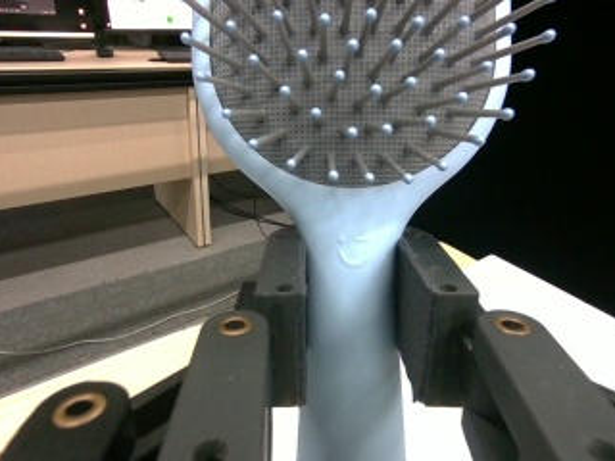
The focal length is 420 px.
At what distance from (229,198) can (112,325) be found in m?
1.09

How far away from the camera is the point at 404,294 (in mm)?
90

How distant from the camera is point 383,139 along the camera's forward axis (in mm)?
86

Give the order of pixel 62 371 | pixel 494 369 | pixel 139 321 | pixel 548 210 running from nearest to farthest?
1. pixel 494 369
2. pixel 548 210
3. pixel 62 371
4. pixel 139 321

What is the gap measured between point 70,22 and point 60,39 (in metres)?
0.07

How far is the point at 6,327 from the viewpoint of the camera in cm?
134.9

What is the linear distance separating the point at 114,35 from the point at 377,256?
1947 mm

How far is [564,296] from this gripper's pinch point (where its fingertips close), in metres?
0.51

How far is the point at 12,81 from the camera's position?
811mm

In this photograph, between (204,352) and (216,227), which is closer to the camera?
(204,352)

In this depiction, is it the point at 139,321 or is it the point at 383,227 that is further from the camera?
the point at 139,321

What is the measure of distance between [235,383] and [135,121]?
160.4 cm

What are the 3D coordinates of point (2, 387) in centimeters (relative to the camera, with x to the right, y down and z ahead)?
(-84.1, 43.3, 115.4)

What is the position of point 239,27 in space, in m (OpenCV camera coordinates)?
(-0.014, -0.041, 0.085)

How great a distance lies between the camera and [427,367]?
7.9 cm

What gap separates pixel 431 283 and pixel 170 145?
1651mm

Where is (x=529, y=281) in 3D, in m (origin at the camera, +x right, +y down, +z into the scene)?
(0.288, 0.066, 0.535)

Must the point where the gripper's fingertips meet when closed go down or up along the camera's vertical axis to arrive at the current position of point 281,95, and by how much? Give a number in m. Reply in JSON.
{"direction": "up", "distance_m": 0.034}

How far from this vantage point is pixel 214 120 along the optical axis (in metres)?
0.09

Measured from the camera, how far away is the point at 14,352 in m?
1.26

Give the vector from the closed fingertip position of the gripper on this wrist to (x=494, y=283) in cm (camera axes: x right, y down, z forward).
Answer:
(22.7, 6.0, 41.2)

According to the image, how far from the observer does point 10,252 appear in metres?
1.73

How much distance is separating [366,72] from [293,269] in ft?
0.14

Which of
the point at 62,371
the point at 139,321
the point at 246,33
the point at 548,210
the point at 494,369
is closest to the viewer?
the point at 494,369

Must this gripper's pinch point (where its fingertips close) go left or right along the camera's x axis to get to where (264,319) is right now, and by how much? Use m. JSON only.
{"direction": "left", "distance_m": 0.019}

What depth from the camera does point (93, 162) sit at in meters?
1.48
